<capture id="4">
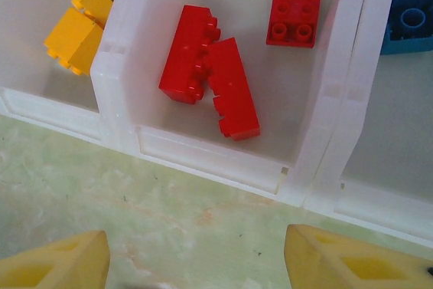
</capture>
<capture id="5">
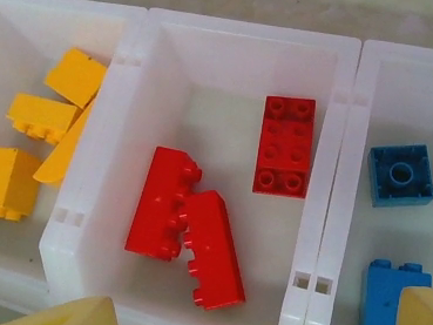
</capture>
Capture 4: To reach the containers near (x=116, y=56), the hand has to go left.
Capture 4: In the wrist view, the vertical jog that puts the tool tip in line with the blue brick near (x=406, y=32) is 4.7 cm up.
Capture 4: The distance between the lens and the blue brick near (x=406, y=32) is 18.4 cm.
